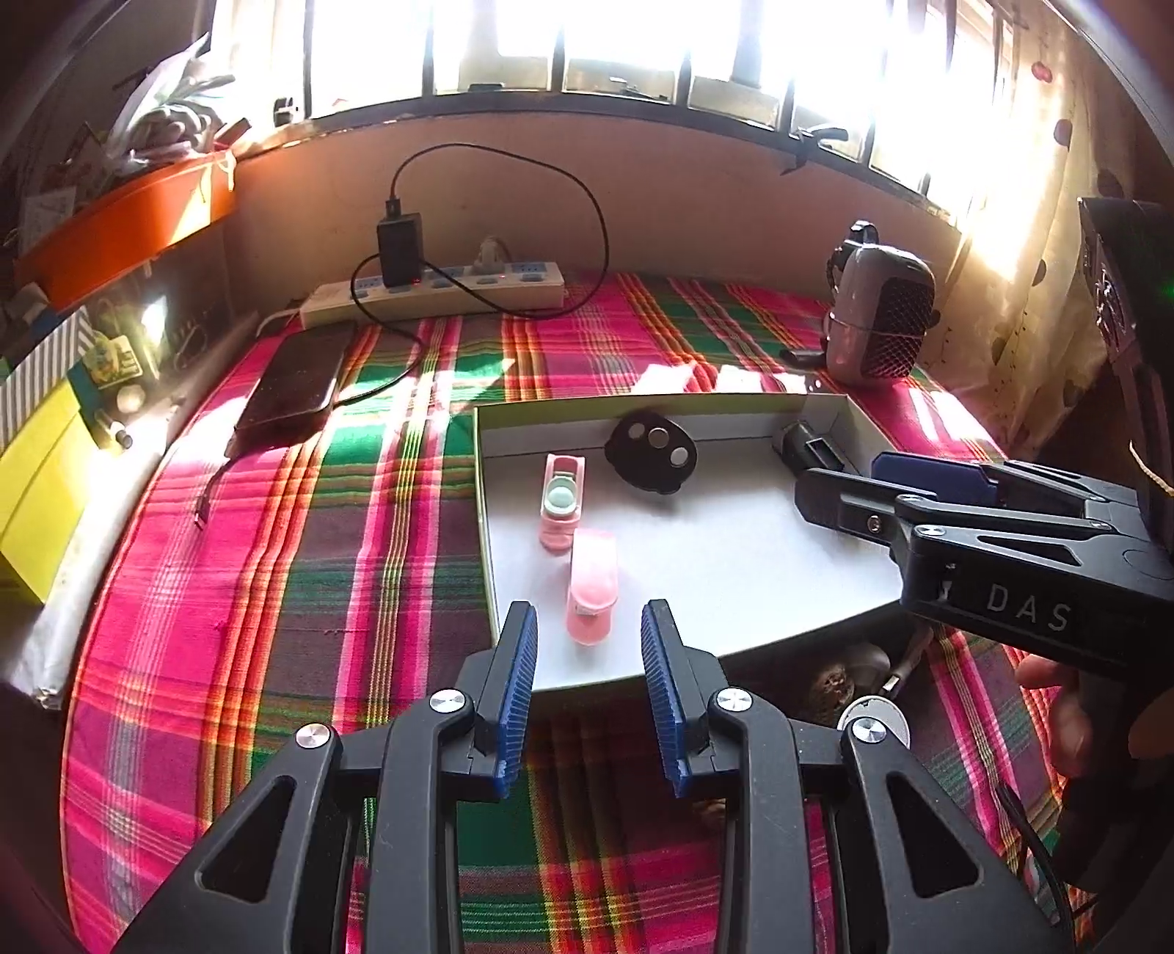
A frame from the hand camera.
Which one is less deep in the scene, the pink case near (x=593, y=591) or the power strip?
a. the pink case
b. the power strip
a
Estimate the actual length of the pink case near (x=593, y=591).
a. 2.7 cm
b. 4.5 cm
b
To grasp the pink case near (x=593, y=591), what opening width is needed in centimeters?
1.7 cm
